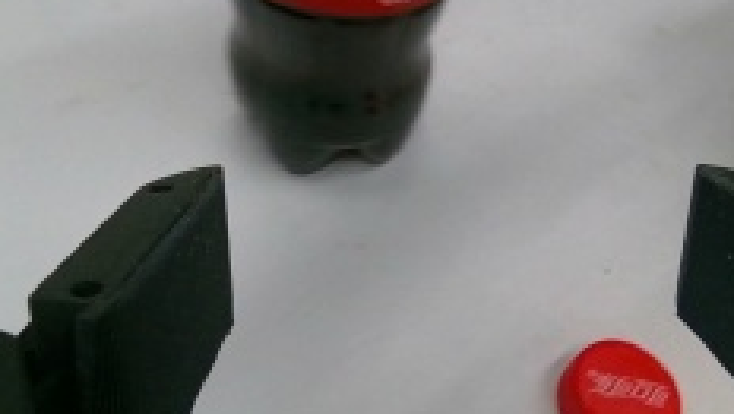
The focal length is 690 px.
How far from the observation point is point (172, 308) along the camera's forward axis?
0.084m

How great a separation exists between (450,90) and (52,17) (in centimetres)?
14.1

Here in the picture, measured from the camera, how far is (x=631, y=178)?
0.752 feet

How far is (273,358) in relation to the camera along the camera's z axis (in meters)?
0.177

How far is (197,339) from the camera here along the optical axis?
0.091 metres

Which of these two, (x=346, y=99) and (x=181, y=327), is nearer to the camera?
(x=181, y=327)

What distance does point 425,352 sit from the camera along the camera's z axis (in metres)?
0.183

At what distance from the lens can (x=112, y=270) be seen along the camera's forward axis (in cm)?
7.7

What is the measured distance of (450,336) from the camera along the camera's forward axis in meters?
0.187

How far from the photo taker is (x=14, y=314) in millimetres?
177

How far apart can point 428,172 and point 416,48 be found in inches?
1.92

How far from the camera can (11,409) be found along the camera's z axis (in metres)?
0.063

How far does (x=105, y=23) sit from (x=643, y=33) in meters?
0.210

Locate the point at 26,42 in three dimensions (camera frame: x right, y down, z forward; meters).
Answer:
(-0.113, -0.055, 0.235)

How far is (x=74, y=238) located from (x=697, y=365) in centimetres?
17.8

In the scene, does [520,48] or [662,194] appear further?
[520,48]

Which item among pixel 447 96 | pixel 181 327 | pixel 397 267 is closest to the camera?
pixel 181 327

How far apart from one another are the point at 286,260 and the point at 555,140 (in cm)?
10.5

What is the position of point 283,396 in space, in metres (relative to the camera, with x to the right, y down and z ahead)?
(-0.020, 0.047, 0.172)

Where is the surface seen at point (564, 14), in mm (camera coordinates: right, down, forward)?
(83, -80, 280)

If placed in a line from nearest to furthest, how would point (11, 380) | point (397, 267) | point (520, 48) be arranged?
point (11, 380) → point (397, 267) → point (520, 48)

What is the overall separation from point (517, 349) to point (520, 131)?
0.084m

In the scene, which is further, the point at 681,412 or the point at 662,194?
the point at 662,194
